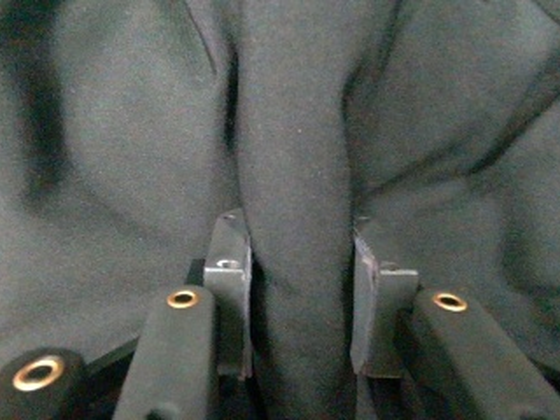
lens-to-surface at (196, 238) distance: 10 cm.
the surface at (261, 333) depth value: 8 cm.
distance camera to the surface at (95, 42): 10 cm.
the surface at (219, 81) depth value: 9 cm.
